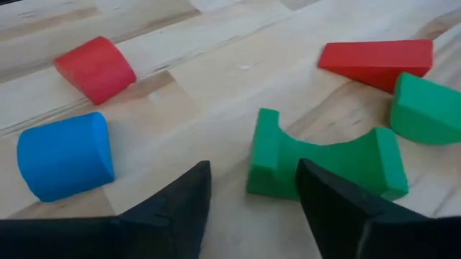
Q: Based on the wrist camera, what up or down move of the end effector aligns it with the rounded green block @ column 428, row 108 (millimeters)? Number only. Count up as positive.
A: 23
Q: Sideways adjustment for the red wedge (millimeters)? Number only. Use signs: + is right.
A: 82
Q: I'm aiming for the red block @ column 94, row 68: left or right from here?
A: left
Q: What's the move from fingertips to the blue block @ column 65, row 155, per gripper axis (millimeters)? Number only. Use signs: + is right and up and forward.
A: [-86, 9, -3]
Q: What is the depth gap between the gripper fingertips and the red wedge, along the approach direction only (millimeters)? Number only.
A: 62
